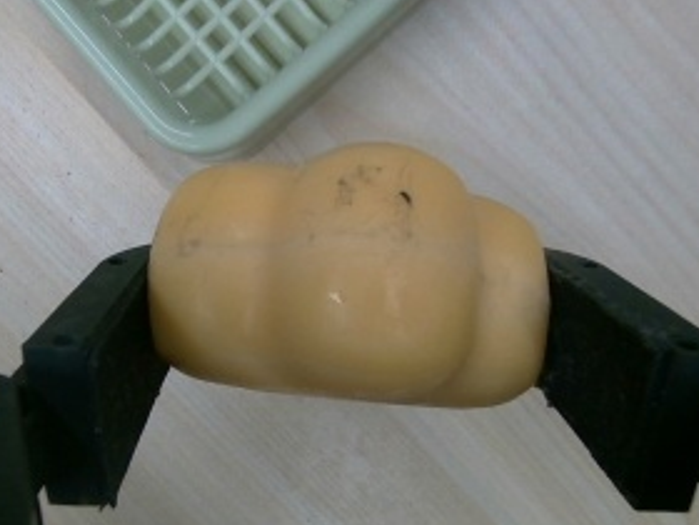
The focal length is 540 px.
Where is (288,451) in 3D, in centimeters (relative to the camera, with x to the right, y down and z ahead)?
(-2.2, 6.6, 19.2)

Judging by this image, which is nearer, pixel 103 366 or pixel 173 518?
pixel 103 366

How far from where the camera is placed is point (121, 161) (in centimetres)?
17.1

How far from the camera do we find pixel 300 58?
0.14 m

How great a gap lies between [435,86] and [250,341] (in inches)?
4.98

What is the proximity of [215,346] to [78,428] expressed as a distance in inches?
0.81

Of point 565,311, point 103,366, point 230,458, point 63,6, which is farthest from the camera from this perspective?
point 230,458

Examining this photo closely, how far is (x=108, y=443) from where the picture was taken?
0.07m

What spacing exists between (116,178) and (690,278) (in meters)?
0.19

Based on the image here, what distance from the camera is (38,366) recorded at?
63 mm

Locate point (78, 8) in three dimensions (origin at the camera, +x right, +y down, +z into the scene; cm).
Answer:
(-7.3, -6.9, 13.8)

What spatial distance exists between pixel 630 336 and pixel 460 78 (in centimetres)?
12.1

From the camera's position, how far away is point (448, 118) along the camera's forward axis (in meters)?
0.18

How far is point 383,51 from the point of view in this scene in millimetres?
171

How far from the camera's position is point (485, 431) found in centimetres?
19.5

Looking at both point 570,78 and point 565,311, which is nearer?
point 565,311

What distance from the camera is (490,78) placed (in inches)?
6.90

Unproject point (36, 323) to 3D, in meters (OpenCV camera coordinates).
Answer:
(-0.108, 0.021, 0.178)

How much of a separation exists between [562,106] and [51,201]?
17.0 centimetres

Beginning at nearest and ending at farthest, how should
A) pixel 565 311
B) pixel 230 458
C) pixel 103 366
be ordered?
pixel 103 366
pixel 565 311
pixel 230 458

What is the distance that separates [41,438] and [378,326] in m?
0.04

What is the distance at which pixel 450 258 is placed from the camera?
72 millimetres

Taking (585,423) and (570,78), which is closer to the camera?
(585,423)
